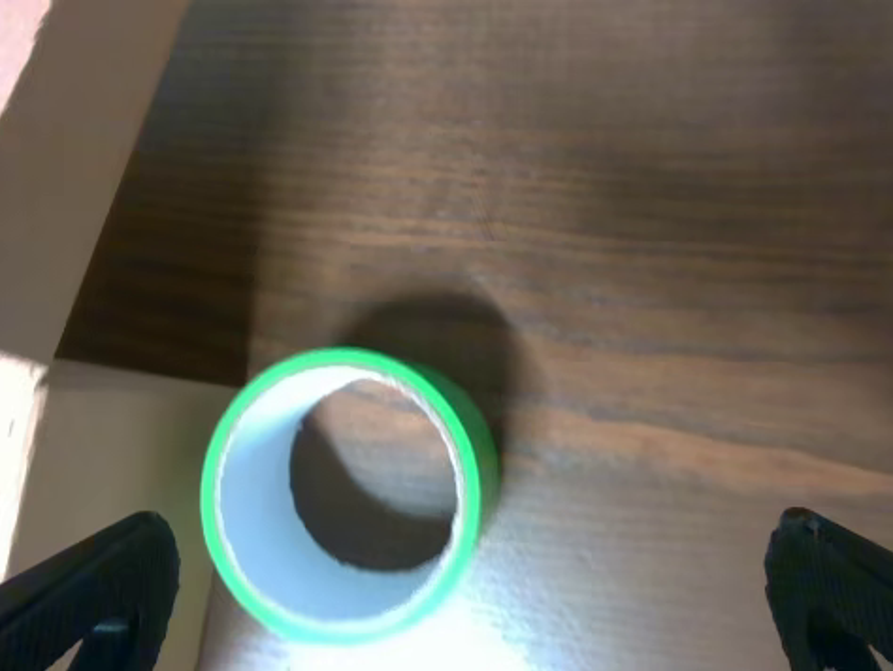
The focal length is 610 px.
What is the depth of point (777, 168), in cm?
21.8
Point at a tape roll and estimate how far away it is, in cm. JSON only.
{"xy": [326, 602], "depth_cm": 19.8}
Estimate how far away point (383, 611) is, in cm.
18.4
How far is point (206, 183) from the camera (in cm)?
25.4
